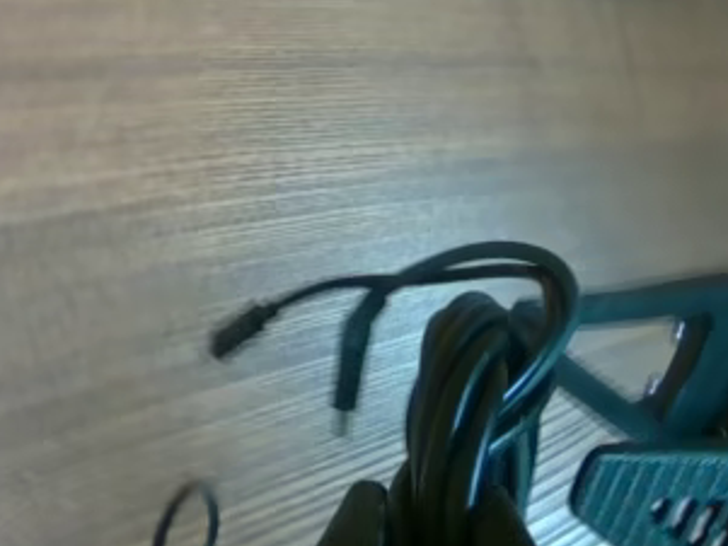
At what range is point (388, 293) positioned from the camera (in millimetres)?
374

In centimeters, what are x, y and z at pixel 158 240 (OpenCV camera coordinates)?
(-8.0, -1.3, 31.8)

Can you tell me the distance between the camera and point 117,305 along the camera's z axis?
12.04 inches

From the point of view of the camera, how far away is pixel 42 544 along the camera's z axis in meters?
0.28

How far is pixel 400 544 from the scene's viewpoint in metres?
0.09

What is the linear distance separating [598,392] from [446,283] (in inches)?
6.50

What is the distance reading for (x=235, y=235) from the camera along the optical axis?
13.24 inches

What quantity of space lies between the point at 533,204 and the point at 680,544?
0.31 metres

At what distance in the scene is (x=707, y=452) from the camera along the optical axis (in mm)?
142

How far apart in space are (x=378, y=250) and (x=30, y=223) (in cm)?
15.1

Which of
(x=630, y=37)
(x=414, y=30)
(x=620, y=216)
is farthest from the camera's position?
(x=630, y=37)

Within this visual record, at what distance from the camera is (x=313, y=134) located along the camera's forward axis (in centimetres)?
36.4

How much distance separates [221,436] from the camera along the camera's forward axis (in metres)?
0.32

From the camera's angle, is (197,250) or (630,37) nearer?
(197,250)

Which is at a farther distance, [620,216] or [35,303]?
[620,216]

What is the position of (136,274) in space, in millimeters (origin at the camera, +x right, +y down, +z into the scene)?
(-87, 0, 312)

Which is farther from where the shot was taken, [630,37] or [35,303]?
[630,37]

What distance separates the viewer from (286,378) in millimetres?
339

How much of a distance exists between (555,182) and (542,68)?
7.0cm

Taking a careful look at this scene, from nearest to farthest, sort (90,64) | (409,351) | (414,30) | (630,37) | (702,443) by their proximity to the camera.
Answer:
(702,443) < (90,64) < (409,351) < (414,30) < (630,37)

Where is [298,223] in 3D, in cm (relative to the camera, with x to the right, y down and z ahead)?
(-2.8, -2.2, 35.3)

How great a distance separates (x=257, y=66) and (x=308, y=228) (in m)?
0.08

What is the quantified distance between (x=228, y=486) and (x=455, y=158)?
0.651ft
